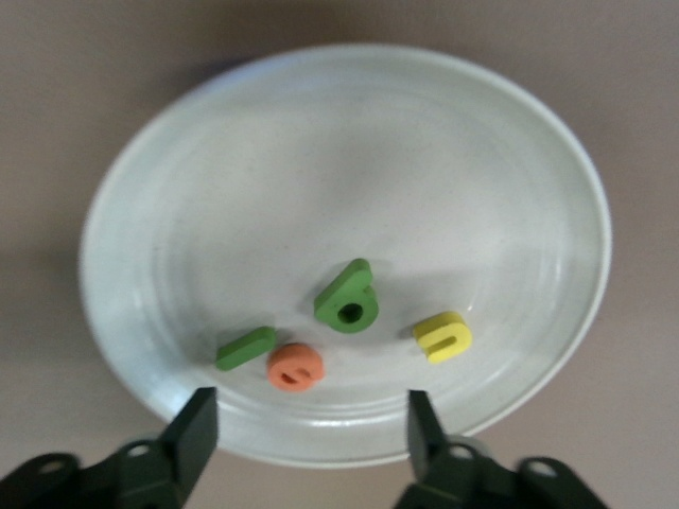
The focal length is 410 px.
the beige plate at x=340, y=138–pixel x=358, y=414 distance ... 14.5 centimetres
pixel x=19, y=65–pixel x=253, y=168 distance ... 7.9 centimetres
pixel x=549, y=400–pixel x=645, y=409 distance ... 6.5 centimetres
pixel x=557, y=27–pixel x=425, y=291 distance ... 10.9 centimetres
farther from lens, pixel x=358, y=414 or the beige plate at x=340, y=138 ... Pixel x=358, y=414
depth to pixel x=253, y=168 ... 14.8 centimetres
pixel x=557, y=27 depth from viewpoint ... 13.4 centimetres
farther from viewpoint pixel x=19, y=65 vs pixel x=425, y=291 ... Pixel x=425, y=291
